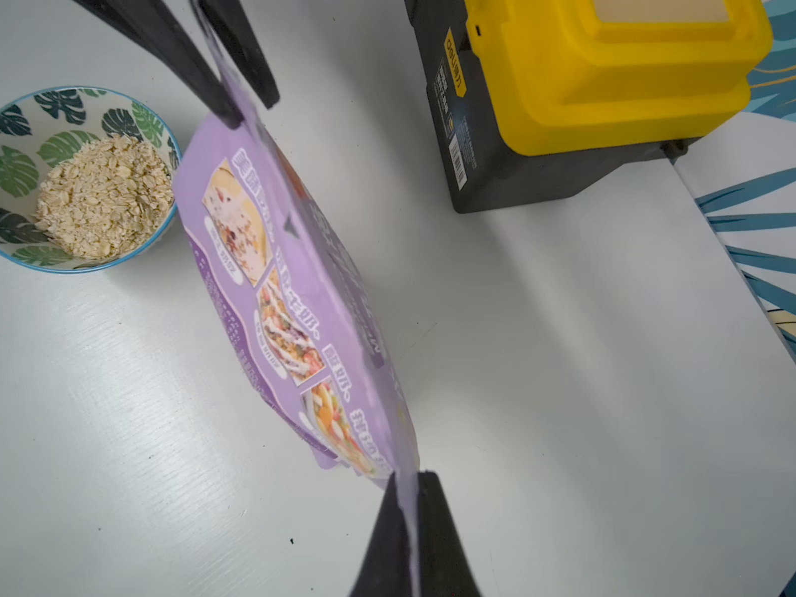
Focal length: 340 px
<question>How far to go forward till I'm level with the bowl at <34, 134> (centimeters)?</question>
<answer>18.9 cm</answer>
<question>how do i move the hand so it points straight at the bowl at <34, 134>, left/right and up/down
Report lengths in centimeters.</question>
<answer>left by 26.2 cm and up by 7.7 cm</answer>
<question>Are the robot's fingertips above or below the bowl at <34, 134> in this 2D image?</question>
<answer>below</answer>
